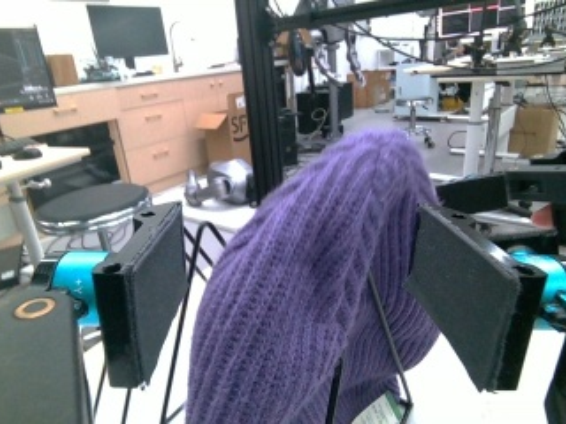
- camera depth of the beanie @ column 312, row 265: 129mm
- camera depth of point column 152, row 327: 80mm
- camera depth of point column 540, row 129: 2854mm
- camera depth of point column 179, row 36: 3260mm
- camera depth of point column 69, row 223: 944mm
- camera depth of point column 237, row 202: 2401mm
